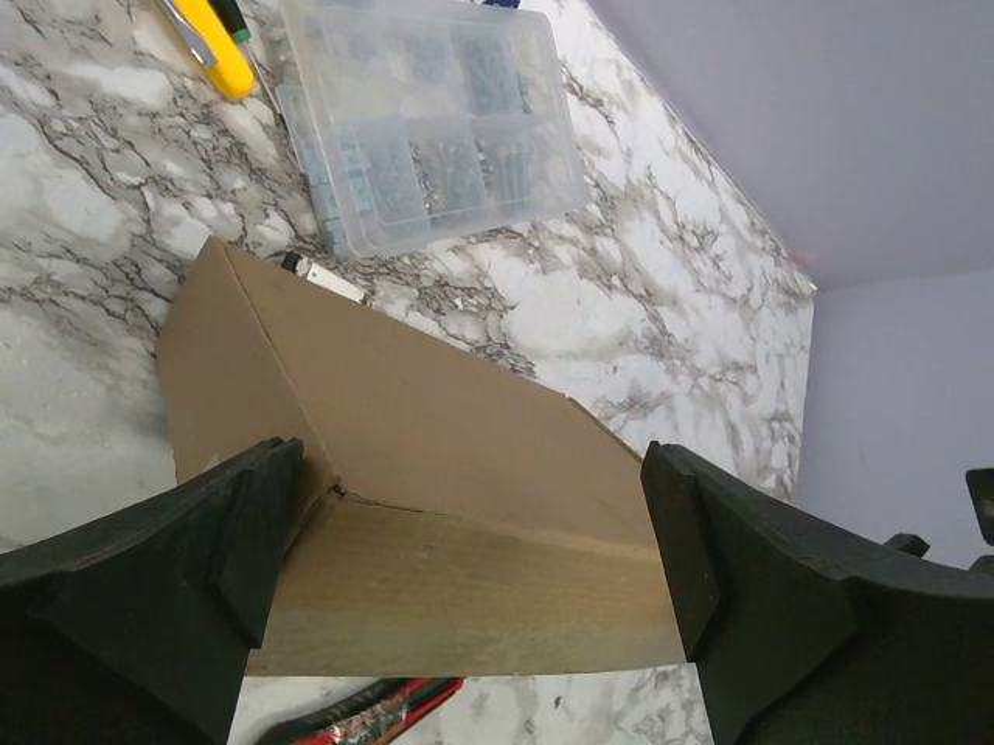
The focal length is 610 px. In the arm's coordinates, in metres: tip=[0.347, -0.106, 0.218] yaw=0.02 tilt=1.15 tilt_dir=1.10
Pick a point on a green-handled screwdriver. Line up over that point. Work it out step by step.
Green-handled screwdriver: pixel (233, 27)
Going straight down, the gripper lands at: (395, 451)
Gap right in the image: about 0.013 m, after correcting for the viewing angle (in raw pixels, the point is left of the landing spot)
Gap up in the image: about 0.205 m
Image right, in the arm's axes = (cos(yaw), sin(yaw)) = (cos(0.02), sin(0.02)) = (1.000, 0.020)
Image up, in the arm's axes = (-sin(yaw), cos(yaw)) = (-0.020, 1.000)
Move = gap right * image right + gap up * image up = 0.013 * (1.000, 0.020) + 0.205 * (-0.020, 1.000) = (0.009, 0.205) m
Goal = tip + move = (0.347, -0.106) + (0.009, 0.205) = (0.356, 0.099) m
Distance to move = sqrt(0.009^2 + 0.205^2) = 0.205 m
Already lined up (within 0.02 m)? 0.205 >= 0.02, so no
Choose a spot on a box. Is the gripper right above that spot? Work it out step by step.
Box: pixel (477, 542)
Going straight down, the gripper lands at: (395, 451)
Gap right in the image: about 0.016 m
Gap up in the image: about -0.025 m
Image right, in the arm's axes = (cos(yaw), sin(yaw)) = (cos(0.02), sin(0.02)) = (1.000, 0.020)
Image up, in the arm's axes = (-sin(yaw), cos(yaw)) = (-0.020, 1.000)
Move = gap right * image right + gap up * image up = 0.016 * (1.000, 0.020) + (-0.025) * (-0.020, 1.000) = (0.017, -0.025) m
Goal = tip + move = (0.347, -0.106) + (0.017, -0.025) = (0.364, -0.131) m
Distance to move = sqrt(0.017^2 + (-0.025)^2) = 0.030 m
Lined up (within 0.02 m)? 0.030 >= 0.02, so no
